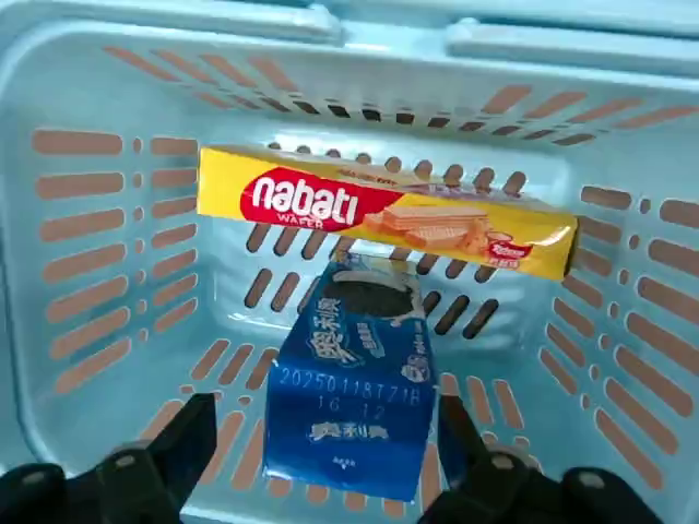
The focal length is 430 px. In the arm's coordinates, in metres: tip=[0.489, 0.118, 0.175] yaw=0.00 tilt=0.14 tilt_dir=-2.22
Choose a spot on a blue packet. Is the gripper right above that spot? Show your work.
Blue packet: at (354, 383)
Where the gripper would land: (329, 405)
Offset right in the picture: about 0.009 m
Offset up in the picture: about 0.009 m
Picture right, in the arm's axes = (cos(yaw), sin(yaw)) = (cos(0.00), sin(0.00)) = (1.000, 0.000)
Picture up, in the arm's axes = (-sin(yaw), cos(yaw)) = (0.000, 1.000)
Move = offset right * picture right + offset up * picture up = 0.009 * (1.000, 0.000) + 0.009 * (0.000, 1.000) = (0.009, 0.009) m
New position = tip + move = (0.489, 0.118) + (0.009, 0.009) = (0.498, 0.127) m
Distance to move = sqrt(0.009^2 + 0.009^2) = 0.013 m
Lined up (within 0.02 m)? 0.013 < 0.02, so yes
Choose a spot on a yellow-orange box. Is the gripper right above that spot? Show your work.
Yellow-orange box: at (383, 212)
Where the gripper would land: (329, 405)
Offset right in the picture: about 0.017 m
Offset up in the picture: about 0.063 m
Picture right, in the arm's axes = (cos(yaw), sin(yaw)) = (cos(0.00), sin(0.00)) = (1.000, 0.000)
Picture up, in the arm's axes = (-sin(yaw), cos(yaw)) = (0.000, 1.000)
Move = offset right * picture right + offset up * picture up = 0.017 * (1.000, 0.000) + 0.063 * (0.000, 1.000) = (0.017, 0.063) m
New position = tip + move = (0.489, 0.118) + (0.017, 0.063) = (0.506, 0.181) m
Distance to move = sqrt(0.017^2 + 0.063^2) = 0.065 m
Lined up (within 0.02 m)? 0.065 >= 0.02, so no
